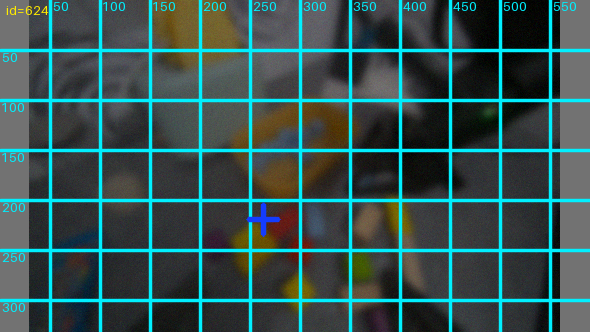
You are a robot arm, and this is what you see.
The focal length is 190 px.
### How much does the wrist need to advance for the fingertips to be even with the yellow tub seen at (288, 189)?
approx. 7.3 inches

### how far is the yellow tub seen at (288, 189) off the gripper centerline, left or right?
left by 0.3 inches

